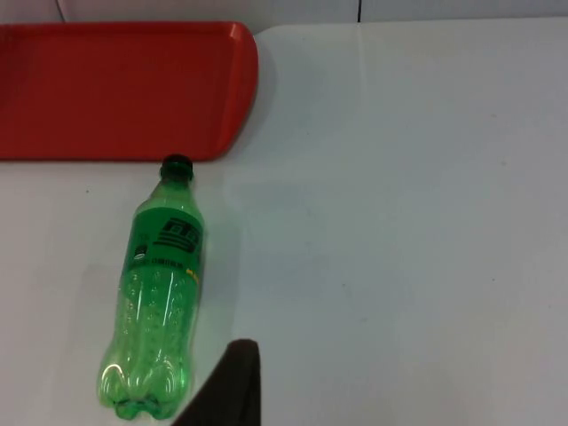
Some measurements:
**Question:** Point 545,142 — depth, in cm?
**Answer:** 57.6cm.

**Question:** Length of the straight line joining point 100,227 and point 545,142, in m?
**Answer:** I get 0.463m.

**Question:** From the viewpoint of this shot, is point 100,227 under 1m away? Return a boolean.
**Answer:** True

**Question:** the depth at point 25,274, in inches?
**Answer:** Maybe 19.1in.

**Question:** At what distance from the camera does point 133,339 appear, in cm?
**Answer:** The depth is 38.6cm.

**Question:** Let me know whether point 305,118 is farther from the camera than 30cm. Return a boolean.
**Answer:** True

